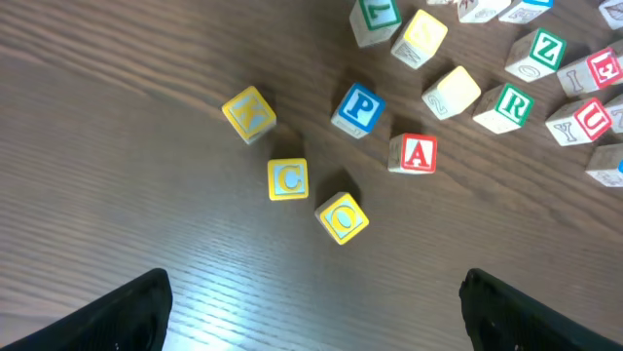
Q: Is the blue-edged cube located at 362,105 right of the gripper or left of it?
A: To bring the tool in line with the blue-edged cube located at 362,105, nudge it right.
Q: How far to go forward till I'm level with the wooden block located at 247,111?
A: The fingertips would come level with the wooden block located at 247,111 after a forward move of 16.2 cm.
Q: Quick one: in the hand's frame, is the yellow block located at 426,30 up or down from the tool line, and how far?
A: The TCP, moving up or down in the end effector's frame to center on the yellow block located at 426,30, needs to go 6.5 cm up.
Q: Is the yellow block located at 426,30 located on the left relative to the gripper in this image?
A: no
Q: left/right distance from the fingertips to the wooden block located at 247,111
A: Taken left-right from the claw, the wooden block located at 247,111 is located 4.9 cm to the left.
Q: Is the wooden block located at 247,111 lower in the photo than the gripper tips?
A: No.
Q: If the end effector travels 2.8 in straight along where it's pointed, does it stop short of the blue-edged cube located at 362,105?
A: yes
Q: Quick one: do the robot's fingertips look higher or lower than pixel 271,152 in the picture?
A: In the picture, the robot's fingertips appear lower than pixel 271,152.
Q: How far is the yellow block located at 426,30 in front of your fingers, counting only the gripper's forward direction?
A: The forward distance from the fingertips along the gripper's axis to the yellow block located at 426,30 is 21.2 cm.
